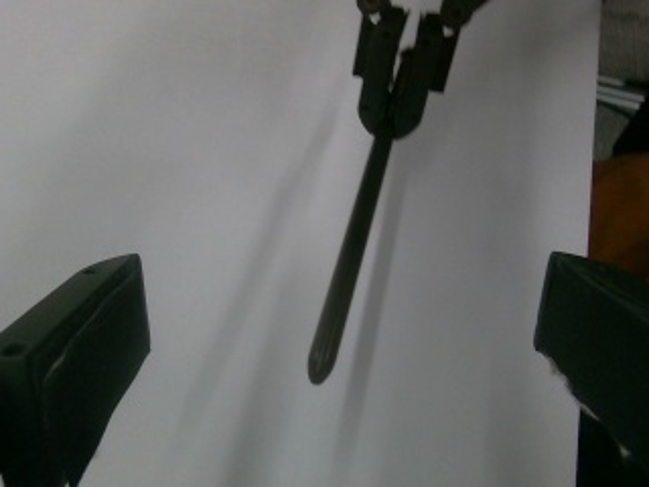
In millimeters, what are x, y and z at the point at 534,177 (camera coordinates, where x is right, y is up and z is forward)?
(107, 34, 232)

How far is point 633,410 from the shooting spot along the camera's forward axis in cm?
7.4

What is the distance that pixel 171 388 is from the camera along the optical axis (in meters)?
0.169

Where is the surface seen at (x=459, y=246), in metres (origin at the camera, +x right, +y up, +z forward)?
(0.063, -0.001, 0.210)

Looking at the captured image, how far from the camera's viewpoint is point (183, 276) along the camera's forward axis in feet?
0.622

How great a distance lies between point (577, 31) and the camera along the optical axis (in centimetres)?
28.6

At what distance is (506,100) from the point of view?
0.835 feet

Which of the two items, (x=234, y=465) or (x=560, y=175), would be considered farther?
(x=560, y=175)

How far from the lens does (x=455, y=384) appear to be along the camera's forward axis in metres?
0.182

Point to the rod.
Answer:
(351,252)

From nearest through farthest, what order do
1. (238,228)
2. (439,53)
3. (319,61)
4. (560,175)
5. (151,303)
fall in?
(439,53) < (151,303) < (238,228) < (560,175) < (319,61)

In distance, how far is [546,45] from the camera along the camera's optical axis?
0.278 meters

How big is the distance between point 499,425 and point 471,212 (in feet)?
0.316

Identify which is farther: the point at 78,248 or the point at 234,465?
the point at 78,248

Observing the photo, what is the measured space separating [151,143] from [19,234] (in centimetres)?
7.5

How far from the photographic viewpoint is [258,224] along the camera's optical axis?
20.5 centimetres

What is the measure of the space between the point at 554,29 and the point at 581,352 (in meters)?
0.272
